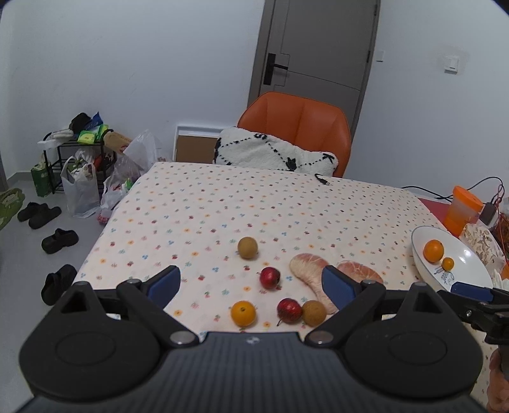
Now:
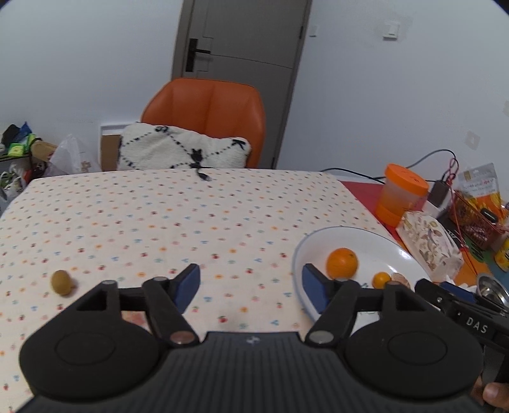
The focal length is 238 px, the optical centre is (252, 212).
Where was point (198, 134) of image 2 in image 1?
[292, 145]
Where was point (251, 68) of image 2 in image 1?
[323, 87]
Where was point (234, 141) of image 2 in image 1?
[324, 155]
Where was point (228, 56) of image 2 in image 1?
[303, 74]
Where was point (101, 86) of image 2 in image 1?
[181, 88]
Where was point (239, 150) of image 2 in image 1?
[328, 163]
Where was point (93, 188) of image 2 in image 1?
[231, 178]
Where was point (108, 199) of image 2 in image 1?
[253, 189]
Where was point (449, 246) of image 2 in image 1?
[496, 249]
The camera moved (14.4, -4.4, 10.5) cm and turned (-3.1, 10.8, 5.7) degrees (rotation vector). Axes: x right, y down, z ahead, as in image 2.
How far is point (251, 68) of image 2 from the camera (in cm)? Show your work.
Same point in image 1: (323, 87)
Lens distortion: too large to triangulate
Depth by eye ≈ 140.4 cm
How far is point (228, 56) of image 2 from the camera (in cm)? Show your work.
Same point in image 1: (303, 74)
Lens distortion: too large to triangulate
Depth by eye ≈ 131.4 cm
